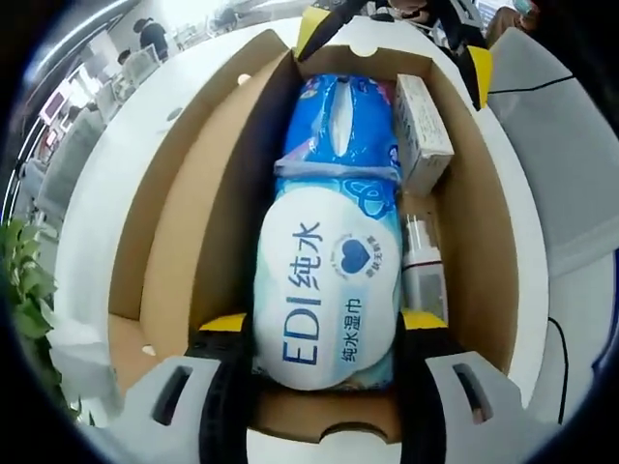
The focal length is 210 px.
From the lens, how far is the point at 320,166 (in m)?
0.14

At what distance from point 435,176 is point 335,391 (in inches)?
6.62

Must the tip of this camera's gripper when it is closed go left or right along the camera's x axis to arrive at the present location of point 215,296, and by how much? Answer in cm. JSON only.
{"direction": "left", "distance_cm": 4.9}

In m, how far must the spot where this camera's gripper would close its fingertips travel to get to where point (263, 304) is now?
0.04

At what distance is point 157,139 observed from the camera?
263mm

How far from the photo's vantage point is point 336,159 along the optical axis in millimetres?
133

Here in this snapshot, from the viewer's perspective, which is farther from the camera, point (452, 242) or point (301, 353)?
point (452, 242)

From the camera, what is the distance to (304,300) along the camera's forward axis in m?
0.09

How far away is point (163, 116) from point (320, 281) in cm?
45.7

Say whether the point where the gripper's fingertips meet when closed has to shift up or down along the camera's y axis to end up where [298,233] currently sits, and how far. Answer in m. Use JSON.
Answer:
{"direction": "up", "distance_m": 0.046}

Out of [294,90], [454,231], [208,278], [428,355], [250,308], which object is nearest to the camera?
[428,355]

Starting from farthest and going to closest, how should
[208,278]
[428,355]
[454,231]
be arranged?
1. [454,231]
2. [208,278]
3. [428,355]

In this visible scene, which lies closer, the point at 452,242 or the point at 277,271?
the point at 277,271

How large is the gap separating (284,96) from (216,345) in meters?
0.19

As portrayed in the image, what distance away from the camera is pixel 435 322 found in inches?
3.13

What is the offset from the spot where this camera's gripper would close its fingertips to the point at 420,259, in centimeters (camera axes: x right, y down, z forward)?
(7.4, -2.6, 0.5)

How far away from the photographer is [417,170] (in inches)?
5.62

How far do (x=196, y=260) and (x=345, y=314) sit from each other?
0.07 m

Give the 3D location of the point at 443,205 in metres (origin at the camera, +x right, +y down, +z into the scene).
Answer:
(0.108, -0.016, 0.154)

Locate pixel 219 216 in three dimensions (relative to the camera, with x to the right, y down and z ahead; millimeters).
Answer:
(-50, -4, 95)

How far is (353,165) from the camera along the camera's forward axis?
13.2 cm

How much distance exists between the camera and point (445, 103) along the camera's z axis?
0.13 m

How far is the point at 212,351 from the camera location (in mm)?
62

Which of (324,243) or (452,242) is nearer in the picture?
(324,243)

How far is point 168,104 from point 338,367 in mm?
539

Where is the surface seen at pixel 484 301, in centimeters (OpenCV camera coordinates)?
(9.7, 4.5, 8.4)

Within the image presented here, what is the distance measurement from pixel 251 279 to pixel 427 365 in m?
0.11
